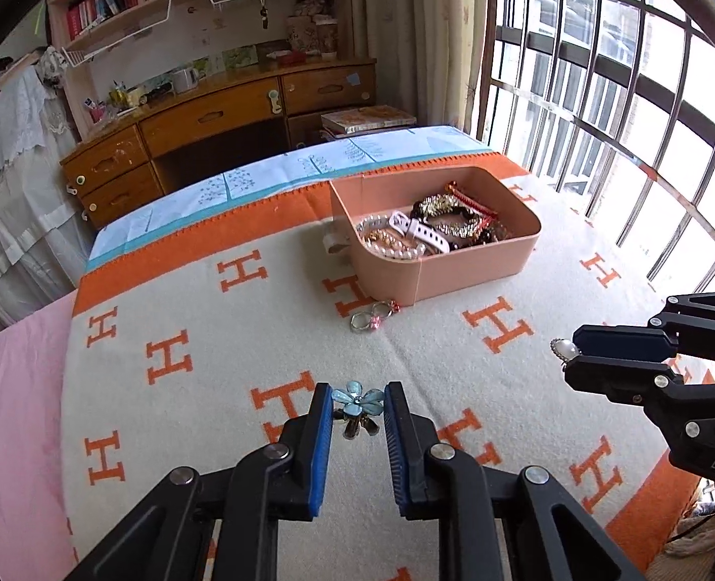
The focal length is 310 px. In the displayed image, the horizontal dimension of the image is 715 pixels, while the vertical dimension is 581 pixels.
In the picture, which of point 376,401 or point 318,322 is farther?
point 318,322

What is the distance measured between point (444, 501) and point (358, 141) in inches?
20.02

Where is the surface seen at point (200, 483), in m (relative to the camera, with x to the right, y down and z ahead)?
(-0.041, 0.049, 0.062)

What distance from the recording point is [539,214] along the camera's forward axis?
333mm

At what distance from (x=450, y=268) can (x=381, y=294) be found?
59mm

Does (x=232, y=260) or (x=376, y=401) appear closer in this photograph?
(x=376, y=401)

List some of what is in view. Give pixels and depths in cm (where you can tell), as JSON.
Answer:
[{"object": "wooden desk", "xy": [213, 124], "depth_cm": 85.5}, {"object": "pink box", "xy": [461, 271], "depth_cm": 23.9}, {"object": "barred window", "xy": [633, 99]}, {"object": "blue flower brooch", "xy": [358, 403], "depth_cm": 12.0}]

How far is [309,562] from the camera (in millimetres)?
128

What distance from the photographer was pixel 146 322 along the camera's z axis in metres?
0.248

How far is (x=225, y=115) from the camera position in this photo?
33.54 inches

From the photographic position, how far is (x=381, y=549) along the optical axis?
5.26 inches

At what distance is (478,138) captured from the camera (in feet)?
3.037

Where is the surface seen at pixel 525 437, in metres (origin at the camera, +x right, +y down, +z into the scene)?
(0.116, 0.097, 0.172)

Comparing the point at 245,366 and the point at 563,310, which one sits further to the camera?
the point at 563,310

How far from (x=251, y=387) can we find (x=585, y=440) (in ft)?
0.828

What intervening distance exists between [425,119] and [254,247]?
772 millimetres

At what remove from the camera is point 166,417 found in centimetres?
18.9

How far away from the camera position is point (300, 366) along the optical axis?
0.711ft
